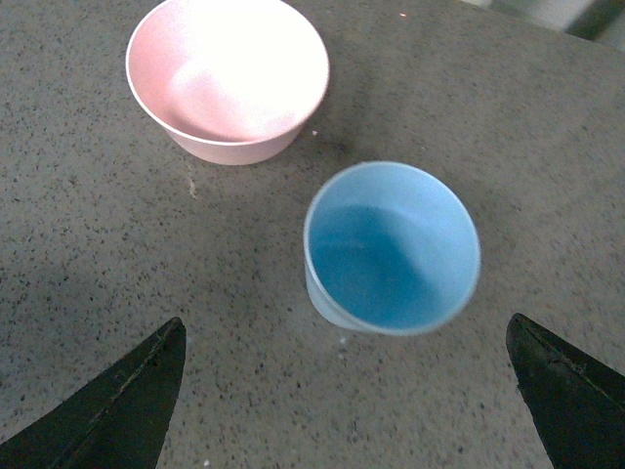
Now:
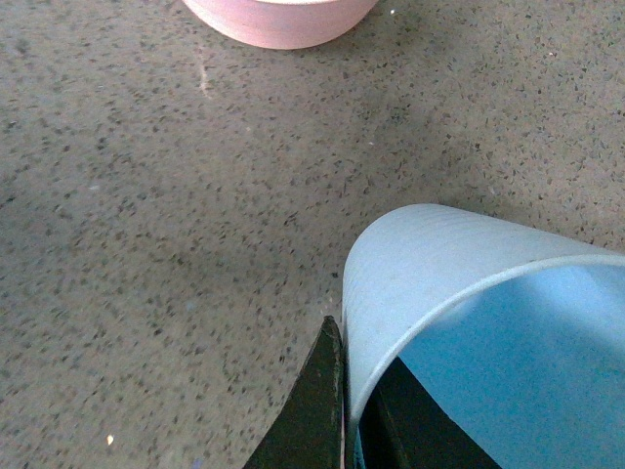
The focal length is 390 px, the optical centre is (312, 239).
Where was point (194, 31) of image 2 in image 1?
[184, 159]
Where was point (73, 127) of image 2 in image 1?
[107, 227]
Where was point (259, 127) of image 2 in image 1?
[230, 216]
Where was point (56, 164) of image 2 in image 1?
[96, 252]
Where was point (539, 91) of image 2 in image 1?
hidden
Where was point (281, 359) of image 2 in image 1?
[256, 371]
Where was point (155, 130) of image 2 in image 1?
[161, 224]
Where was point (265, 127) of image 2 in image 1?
[234, 215]
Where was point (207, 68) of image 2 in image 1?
[194, 181]
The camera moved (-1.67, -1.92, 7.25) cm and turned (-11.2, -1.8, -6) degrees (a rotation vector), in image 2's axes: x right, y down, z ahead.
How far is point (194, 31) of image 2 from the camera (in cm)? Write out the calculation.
Match in image 1: (184, 159)
Lens distortion: small
Corrected for the turn = (184, 159) rotated by (11.2, 1.8, 6) degrees = (203, 63)
Disparity in y = 63 − 31 = 32 px
Pixels from centre = 63 − 239 = -176 px
Depth = (focal length × move down − pixels from centre × move ahead) / disparity = (390 × (-1.92) − (-176) × 7.25) / 32 = (-748.8 − (-1276)) / 32 = 527.2 / 32 = 16.5 cm
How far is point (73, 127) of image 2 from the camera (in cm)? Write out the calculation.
Match in image 1: (107, 227)
Lens distortion: small
Corrected for the turn = (107, 227) rotated by (11.2, 1.8, 6) degrees = (123, 129)
Disparity in x = 123 − 73 = 50 px
Pixels from centre = 123 − 312 = -189 px
Depth = (focal length × move right − pixels from centre × move ahead) / disparity = (390 × (-1.67) − (-189) × 7.25) / 50 = (-651.3 − (-1370.25)) / 50 = 718.95 / 50 = 14.4 cm
